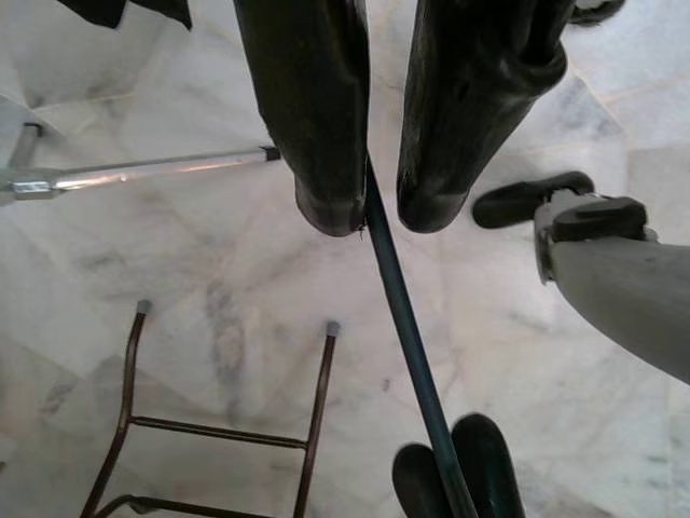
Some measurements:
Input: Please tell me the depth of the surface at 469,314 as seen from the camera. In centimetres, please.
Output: ~81.3 cm
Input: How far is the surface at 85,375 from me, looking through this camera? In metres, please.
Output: ~0.983 m
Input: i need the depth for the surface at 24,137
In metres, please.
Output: ~0.793 m
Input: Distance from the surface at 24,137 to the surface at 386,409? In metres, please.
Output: ~0.871 m
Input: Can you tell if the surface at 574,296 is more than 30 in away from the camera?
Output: No
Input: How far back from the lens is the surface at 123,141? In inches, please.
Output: ~30.6 in
